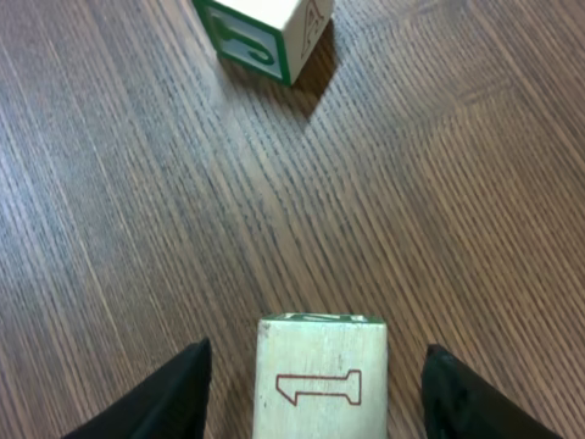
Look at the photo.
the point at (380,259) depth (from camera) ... 4.8 in
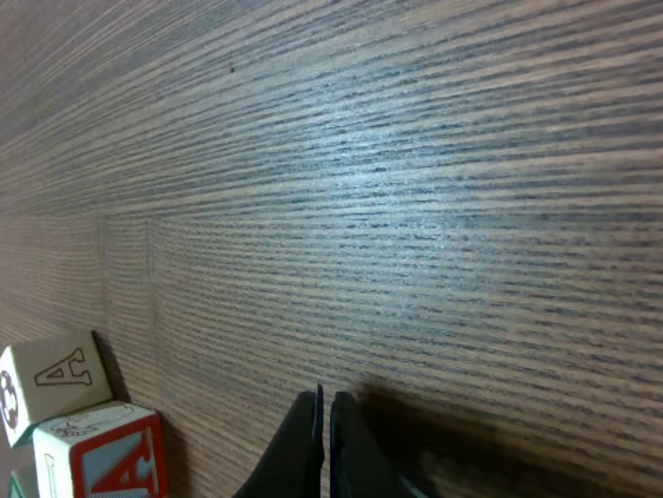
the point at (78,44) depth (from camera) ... 6.8 in
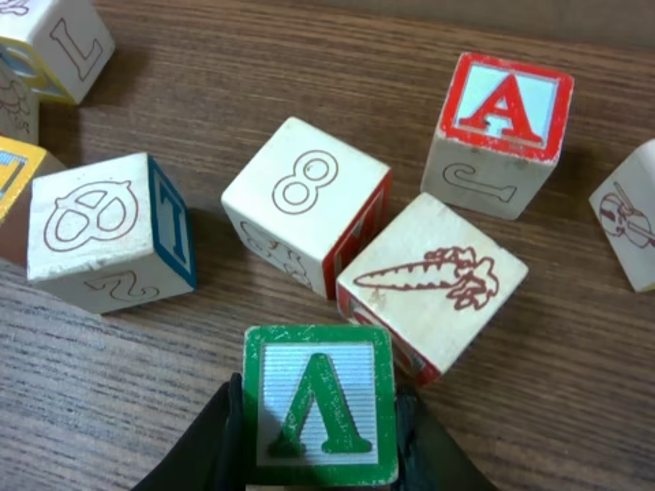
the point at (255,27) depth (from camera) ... 6.8 in
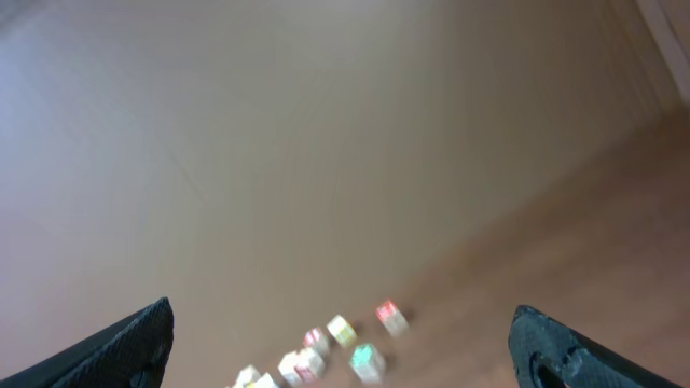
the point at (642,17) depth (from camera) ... 21.5 in
